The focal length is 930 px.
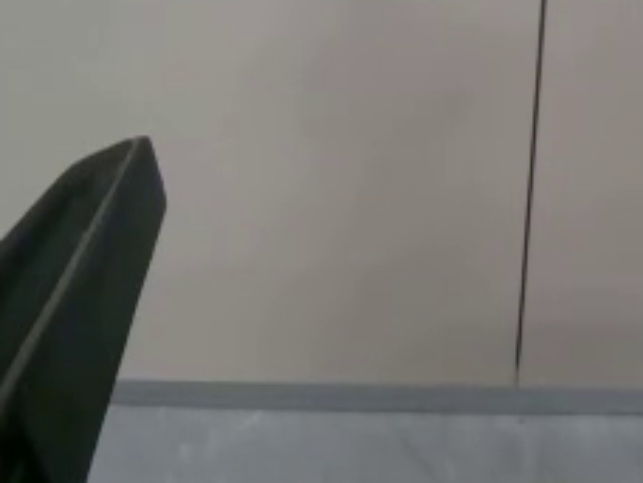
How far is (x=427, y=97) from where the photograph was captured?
56.5 centimetres

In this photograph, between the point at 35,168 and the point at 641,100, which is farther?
the point at 35,168

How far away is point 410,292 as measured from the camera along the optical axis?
2.304 feet

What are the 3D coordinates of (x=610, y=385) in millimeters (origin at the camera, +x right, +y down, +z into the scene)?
(246, 122, 761)

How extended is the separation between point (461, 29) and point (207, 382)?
0.48m

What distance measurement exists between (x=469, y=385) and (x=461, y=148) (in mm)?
265

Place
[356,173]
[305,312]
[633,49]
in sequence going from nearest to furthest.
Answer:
[633,49] < [356,173] < [305,312]

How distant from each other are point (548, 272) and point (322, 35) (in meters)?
0.25

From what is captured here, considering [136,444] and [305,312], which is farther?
[136,444]

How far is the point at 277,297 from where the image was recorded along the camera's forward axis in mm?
722

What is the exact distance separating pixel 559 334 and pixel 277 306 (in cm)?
22.4

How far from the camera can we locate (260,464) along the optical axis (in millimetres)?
872

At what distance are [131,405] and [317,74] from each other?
19.00 inches

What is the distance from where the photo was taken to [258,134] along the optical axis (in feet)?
1.98

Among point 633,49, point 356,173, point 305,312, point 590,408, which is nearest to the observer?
point 633,49

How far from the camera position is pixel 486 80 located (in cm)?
55.1

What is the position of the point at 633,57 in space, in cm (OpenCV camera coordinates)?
(18.6, -10.9, 52.4)

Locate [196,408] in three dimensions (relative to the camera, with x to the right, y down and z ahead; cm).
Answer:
(-11.6, 15.9, 91.5)

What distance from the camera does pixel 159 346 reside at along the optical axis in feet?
2.56

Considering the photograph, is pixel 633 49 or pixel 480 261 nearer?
pixel 633 49

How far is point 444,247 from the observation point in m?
0.66

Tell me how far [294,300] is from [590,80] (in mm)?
294

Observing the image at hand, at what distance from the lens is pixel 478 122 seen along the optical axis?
1.887 ft
